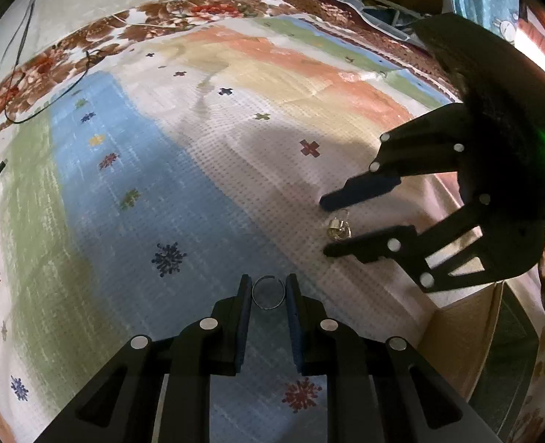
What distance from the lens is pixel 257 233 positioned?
5.76 inches

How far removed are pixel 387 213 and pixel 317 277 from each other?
8.2 cm

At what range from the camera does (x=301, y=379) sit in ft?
0.350

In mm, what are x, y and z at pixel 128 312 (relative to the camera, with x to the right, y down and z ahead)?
(-88, 55, 110)

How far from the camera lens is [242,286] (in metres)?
0.108

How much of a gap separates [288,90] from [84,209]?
0.242 m

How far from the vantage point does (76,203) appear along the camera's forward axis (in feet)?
0.449

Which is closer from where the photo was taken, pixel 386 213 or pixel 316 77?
pixel 386 213

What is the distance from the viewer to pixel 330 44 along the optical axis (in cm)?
40.9

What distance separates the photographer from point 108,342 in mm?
97

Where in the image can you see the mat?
(124, 211)

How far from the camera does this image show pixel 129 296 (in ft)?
0.378

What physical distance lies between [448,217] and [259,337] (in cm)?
12.2

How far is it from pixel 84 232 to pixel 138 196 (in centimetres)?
5.3

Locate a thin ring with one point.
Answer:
(268, 292)

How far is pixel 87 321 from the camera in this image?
0.099 meters

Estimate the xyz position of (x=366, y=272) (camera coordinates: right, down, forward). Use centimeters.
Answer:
(6.4, 3.4, 14.3)

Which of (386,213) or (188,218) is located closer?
(188,218)

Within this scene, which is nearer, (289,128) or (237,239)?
(237,239)
